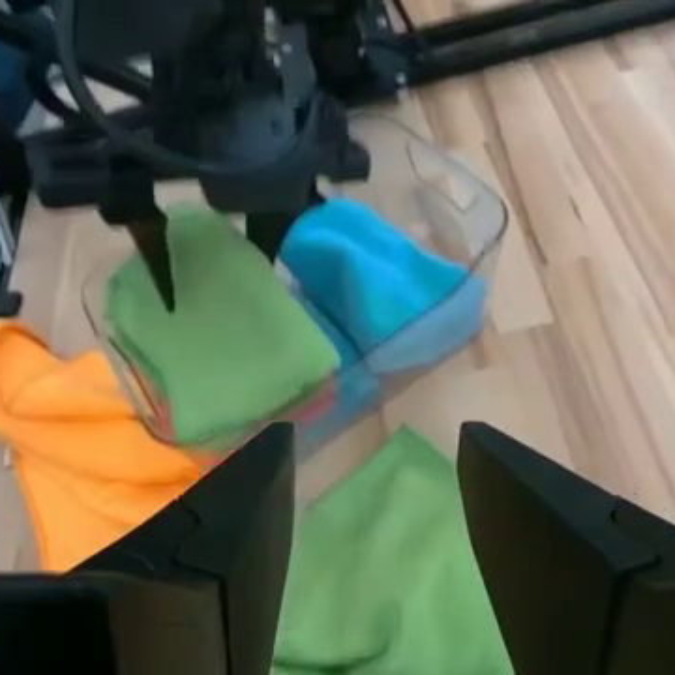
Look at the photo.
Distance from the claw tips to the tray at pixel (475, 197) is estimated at 44.8 cm.
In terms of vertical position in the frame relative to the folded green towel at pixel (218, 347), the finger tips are further down.
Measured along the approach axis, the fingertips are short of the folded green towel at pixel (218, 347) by 24.8 cm.
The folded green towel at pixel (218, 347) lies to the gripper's left.
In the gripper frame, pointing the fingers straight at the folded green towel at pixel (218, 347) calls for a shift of 7.7 cm to the left and 7.7 cm down.
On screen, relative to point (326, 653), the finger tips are higher.
